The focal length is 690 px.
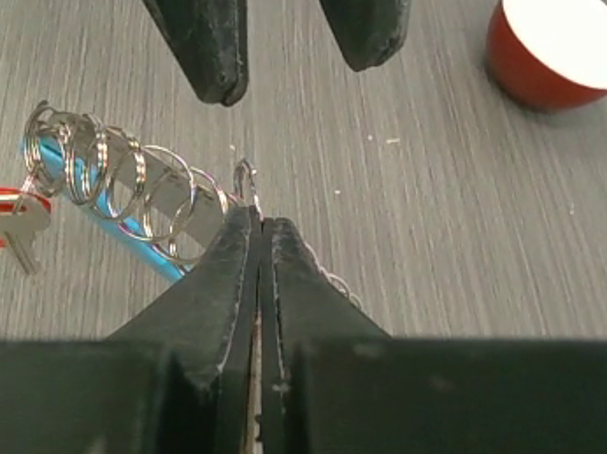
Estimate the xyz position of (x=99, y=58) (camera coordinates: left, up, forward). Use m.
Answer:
(0.129, 0.106, 0.420)

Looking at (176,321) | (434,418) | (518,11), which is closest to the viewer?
(434,418)

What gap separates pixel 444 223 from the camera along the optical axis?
45.9 cm

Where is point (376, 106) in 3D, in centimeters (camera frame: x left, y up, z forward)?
(-5.2, 8.7, 48.7)

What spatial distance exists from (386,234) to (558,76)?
6.82 inches

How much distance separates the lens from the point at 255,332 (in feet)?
0.29

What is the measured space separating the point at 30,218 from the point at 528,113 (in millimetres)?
440

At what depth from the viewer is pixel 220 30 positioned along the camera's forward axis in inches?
4.50

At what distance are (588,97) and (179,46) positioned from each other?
17.52 inches

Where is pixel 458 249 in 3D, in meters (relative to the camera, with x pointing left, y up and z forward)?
(-0.100, -0.014, 0.453)

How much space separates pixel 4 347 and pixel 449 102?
1.664ft

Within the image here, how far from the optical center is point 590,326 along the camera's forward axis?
1.519ft

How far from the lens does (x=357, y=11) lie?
0.14 meters

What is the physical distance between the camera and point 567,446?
0.03 metres

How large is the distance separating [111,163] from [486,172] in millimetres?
377

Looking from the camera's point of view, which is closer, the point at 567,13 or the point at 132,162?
the point at 132,162

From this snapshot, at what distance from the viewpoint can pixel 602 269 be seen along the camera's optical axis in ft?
1.61

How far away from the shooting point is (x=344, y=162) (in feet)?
1.48

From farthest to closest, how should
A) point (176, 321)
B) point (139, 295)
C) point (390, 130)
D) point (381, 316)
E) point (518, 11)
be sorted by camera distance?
point (518, 11) → point (390, 130) → point (381, 316) → point (139, 295) → point (176, 321)

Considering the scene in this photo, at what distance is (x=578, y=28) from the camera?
0.54 meters

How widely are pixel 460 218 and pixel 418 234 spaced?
0.04m

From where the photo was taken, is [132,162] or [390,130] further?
[390,130]

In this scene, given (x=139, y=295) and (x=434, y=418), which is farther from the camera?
(x=139, y=295)
